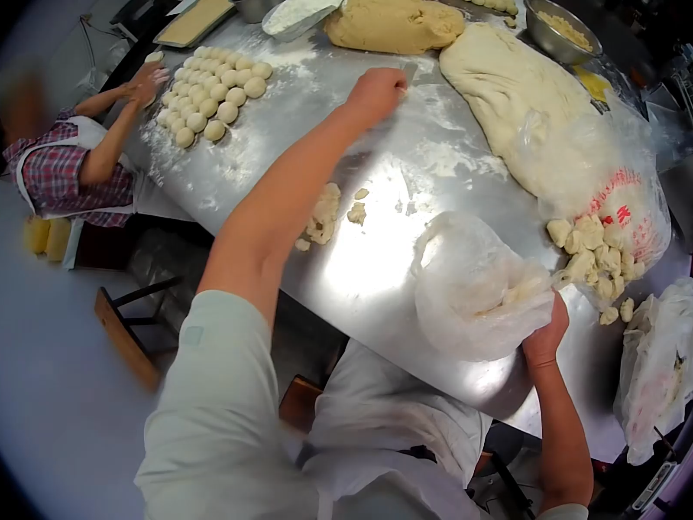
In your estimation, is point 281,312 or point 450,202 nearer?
point 450,202

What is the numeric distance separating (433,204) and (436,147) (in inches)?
4.11

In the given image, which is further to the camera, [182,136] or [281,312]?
[281,312]

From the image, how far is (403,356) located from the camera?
1.315 feet

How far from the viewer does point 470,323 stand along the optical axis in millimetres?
279

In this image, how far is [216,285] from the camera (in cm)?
23.2

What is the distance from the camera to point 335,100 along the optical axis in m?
0.441

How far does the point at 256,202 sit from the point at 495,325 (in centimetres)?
29.9

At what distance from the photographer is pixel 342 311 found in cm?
41.6

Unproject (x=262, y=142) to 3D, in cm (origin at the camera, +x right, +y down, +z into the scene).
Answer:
(-16.1, -22.3, 45.6)

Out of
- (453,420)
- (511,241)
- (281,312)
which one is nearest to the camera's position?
(511,241)

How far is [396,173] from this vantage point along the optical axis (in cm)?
41.6

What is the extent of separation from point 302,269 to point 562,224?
0.454 meters

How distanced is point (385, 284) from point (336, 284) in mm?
77

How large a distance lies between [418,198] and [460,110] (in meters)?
0.204

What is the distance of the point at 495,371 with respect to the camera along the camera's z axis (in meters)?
0.372

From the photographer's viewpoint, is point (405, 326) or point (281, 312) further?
point (281, 312)

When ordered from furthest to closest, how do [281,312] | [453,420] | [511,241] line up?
[281,312], [453,420], [511,241]

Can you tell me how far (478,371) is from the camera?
37.8cm

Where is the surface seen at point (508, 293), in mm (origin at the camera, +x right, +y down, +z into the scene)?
(232, 50, 330)

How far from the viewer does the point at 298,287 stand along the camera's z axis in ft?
1.419

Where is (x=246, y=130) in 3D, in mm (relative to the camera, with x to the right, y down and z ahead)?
(-202, -257, 463)

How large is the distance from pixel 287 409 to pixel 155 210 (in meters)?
0.735
